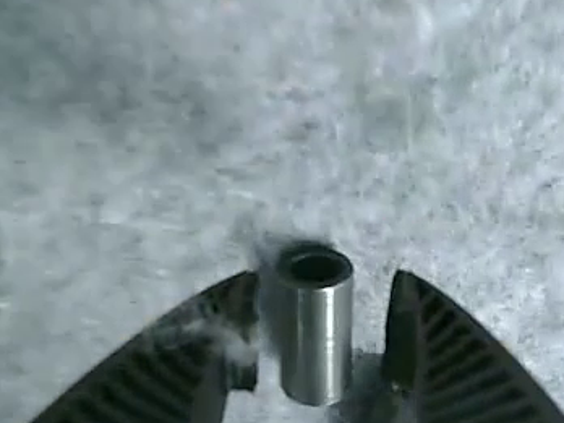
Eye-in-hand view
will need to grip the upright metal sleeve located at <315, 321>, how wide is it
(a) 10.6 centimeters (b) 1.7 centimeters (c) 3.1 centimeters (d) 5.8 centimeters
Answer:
b
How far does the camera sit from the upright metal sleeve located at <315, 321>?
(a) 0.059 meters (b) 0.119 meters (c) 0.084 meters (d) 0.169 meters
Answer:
d
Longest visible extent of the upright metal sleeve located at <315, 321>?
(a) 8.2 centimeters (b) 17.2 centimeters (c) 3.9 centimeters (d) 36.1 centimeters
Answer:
c
